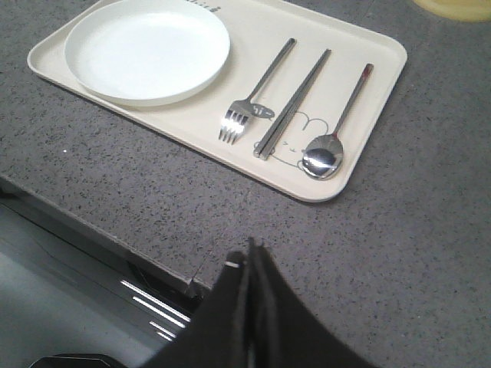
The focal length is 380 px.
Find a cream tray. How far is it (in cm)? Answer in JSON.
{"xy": [259, 26], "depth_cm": 49.0}
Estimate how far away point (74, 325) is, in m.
1.04
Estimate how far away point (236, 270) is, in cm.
9.8
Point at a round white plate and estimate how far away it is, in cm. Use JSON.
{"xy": [139, 53], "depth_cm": 44.8}
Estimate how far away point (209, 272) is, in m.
0.30
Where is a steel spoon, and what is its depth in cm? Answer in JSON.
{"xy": [324, 152], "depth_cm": 36.5}
